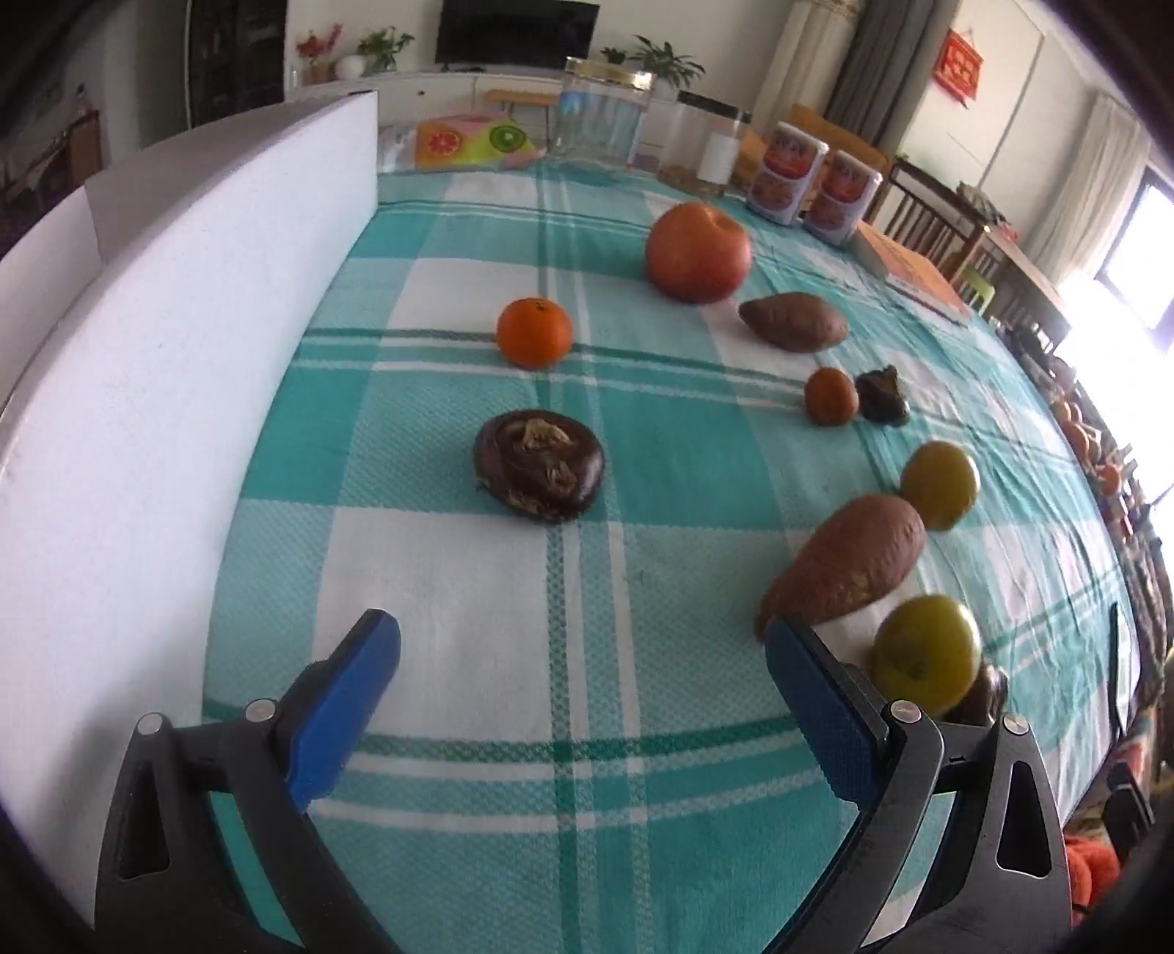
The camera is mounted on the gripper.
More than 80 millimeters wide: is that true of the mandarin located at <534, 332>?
no
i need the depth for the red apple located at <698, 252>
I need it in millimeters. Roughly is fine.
About 232 millimeters.
